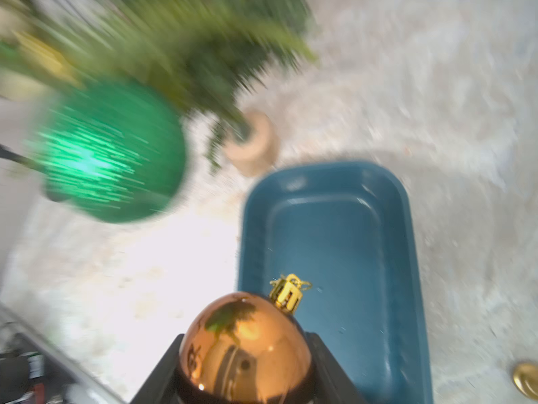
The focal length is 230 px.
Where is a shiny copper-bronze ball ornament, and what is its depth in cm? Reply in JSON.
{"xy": [246, 360], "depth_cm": 7.5}
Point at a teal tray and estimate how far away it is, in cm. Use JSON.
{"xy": [327, 217], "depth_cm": 29.6}
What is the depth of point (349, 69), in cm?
34.0
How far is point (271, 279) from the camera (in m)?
0.304
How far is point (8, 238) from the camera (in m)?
0.600
